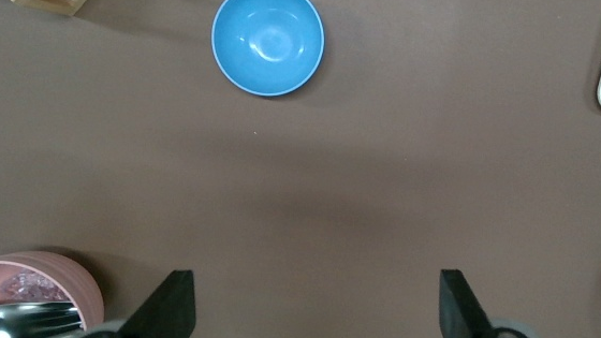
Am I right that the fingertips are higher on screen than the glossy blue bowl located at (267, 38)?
no

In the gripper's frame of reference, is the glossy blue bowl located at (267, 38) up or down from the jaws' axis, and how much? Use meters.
0.137 m up

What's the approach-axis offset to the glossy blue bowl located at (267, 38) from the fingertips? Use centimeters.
38.4 cm

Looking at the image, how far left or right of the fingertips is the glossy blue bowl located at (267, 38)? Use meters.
0.089 m left

